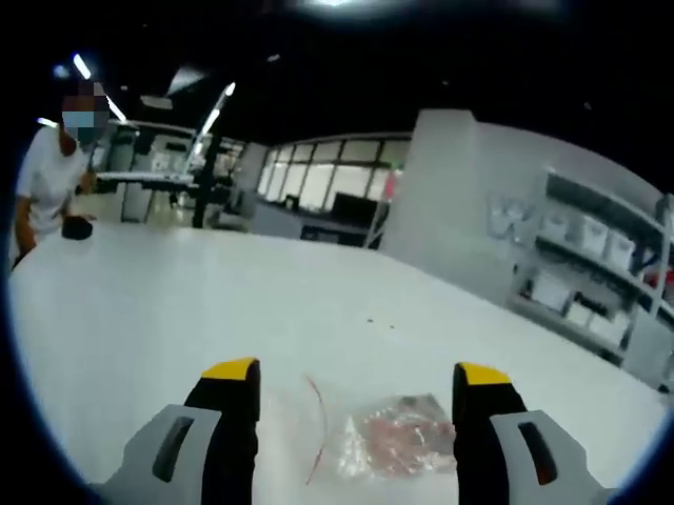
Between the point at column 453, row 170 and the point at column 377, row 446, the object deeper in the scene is the point at column 453, row 170.
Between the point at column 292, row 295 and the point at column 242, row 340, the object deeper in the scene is the point at column 292, row 295.
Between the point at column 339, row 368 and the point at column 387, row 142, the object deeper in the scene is the point at column 387, row 142.
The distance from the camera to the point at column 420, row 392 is 18.6 centimeters.
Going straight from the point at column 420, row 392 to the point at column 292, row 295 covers 22.9 centimeters.
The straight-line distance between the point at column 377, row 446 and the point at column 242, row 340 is 15.4 centimeters.
